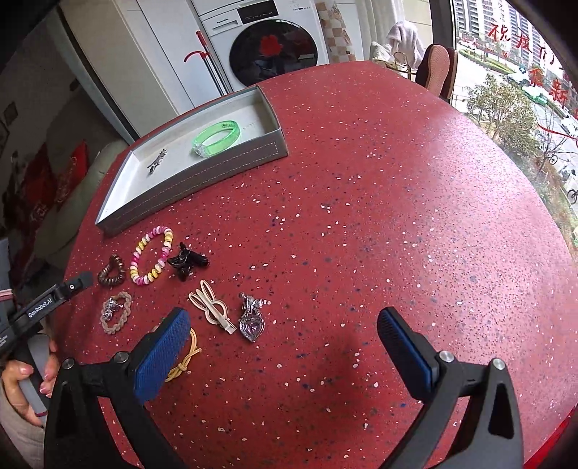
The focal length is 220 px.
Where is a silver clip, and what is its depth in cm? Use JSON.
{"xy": [156, 166], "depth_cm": 32.5}
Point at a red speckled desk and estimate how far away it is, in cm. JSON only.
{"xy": [397, 180], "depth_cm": 18.3}
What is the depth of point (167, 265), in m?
0.20
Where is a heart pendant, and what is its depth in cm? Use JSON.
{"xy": [251, 320], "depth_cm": 15.0}
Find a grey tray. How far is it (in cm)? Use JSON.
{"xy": [202, 173], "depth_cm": 22.8}
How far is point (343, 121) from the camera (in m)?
0.25
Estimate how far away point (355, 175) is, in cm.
19.8
